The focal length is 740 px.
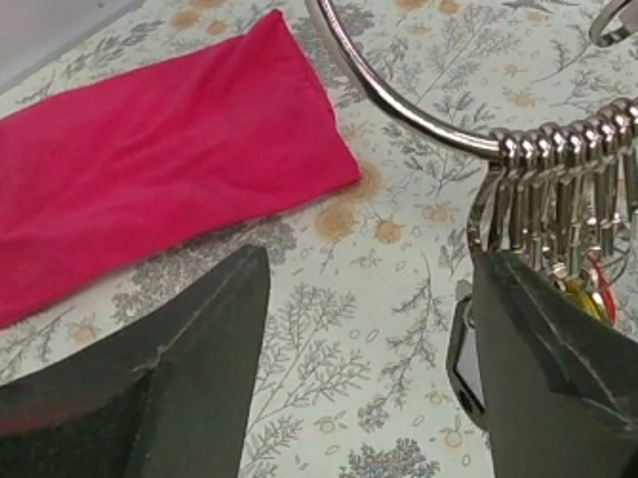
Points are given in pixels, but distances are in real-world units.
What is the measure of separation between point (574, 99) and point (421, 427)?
0.995 ft

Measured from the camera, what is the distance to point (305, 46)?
0.667 meters

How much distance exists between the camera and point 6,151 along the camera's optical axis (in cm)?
57.8

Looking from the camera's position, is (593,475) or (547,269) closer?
(593,475)

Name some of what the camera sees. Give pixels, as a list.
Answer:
- keyring [560,174]

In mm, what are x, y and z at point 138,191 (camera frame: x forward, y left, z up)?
(547, 129, 35)

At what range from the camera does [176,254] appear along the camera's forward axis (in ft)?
1.750

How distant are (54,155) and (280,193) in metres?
0.178

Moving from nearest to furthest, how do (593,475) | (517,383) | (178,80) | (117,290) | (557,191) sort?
1. (593,475)
2. (517,383)
3. (557,191)
4. (117,290)
5. (178,80)

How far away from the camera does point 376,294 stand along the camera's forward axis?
0.488 meters

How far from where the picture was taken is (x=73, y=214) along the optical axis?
0.534 metres

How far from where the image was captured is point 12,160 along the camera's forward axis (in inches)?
22.44

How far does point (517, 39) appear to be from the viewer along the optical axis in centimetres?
63.5

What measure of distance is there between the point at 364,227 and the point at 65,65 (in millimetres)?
350

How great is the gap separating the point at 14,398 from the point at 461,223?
456mm

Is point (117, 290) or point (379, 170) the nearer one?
point (117, 290)

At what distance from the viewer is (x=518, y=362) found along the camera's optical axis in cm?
10.4

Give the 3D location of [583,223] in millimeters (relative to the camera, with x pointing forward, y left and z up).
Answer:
(144, -53, 3)
